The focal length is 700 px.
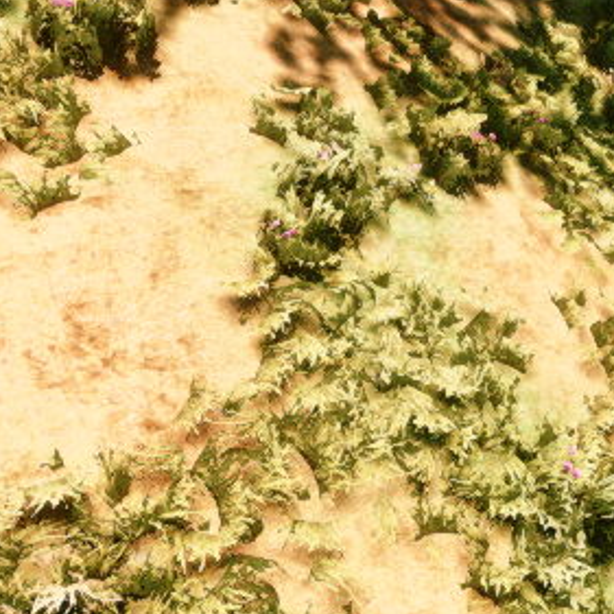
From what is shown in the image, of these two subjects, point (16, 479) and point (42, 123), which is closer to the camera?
point (16, 479)

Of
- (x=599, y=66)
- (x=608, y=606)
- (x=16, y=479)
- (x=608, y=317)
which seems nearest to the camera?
(x=16, y=479)

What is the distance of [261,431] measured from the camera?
11.8 feet

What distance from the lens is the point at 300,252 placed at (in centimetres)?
411

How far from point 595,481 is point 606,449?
0.23 metres

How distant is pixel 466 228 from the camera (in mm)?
4843

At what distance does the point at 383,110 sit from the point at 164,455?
3125 mm

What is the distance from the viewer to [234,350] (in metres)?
3.84

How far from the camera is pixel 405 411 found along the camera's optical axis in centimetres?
381

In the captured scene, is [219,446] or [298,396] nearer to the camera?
[219,446]

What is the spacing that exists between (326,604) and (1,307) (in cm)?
208

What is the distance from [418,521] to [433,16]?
4759 mm

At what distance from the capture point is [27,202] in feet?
13.1

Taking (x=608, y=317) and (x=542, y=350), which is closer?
(x=542, y=350)

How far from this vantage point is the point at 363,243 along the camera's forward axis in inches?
176

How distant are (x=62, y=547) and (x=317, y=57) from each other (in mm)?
3823

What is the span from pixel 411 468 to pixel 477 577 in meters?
0.64

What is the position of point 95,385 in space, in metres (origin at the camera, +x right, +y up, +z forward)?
(-0.95, -0.36, 3.60)

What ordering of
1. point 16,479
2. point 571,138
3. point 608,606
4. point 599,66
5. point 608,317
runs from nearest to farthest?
point 16,479, point 608,606, point 608,317, point 571,138, point 599,66

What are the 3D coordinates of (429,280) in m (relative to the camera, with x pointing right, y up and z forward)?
(0.82, 0.17, 4.48)

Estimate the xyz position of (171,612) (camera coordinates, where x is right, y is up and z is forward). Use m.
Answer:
(-0.52, -1.27, 3.13)

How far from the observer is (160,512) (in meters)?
3.29

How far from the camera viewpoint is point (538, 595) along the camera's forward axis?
353 cm
